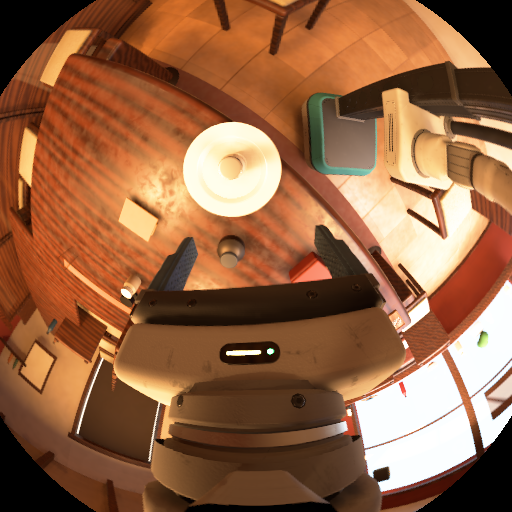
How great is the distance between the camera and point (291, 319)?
0.206 ft

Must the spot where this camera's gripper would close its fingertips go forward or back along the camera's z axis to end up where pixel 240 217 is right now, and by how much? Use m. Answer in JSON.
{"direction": "forward", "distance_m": 0.357}

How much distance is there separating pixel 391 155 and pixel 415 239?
1658mm

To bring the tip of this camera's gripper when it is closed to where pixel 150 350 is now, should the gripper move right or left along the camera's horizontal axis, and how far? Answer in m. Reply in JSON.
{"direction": "left", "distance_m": 0.037}

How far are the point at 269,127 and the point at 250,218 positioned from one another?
2.753 feet

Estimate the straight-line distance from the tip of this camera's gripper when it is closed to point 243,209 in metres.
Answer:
0.348

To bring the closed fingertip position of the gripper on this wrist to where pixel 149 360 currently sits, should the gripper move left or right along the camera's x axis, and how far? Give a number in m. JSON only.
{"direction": "left", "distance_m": 0.035}

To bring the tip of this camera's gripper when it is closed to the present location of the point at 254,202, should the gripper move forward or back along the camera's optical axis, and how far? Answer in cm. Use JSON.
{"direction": "forward", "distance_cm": 31.7}

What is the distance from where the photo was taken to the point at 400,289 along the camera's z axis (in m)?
1.038

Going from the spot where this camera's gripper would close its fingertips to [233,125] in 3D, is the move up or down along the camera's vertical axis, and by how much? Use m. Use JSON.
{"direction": "up", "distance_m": 0.305}

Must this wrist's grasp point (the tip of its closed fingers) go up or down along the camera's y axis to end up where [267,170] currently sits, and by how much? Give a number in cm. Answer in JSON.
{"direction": "up", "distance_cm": 20.6}

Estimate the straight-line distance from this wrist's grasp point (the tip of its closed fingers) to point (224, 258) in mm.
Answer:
351

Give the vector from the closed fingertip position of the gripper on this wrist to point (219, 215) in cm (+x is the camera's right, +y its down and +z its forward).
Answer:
(-10.5, -10.4, 35.2)

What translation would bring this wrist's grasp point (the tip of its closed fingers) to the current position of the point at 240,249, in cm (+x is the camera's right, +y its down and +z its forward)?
(-4.4, -0.5, 37.3)

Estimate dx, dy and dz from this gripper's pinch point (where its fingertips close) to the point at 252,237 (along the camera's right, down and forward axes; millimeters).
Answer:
(-9, -42, 394)

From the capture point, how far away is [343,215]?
1.295 meters

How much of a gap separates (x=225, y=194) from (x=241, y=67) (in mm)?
1064

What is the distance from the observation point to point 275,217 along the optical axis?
0.522 m

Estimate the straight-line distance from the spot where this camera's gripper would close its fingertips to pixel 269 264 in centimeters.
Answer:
45.6

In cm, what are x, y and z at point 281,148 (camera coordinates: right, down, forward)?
(16.6, -70.1, 103.7)
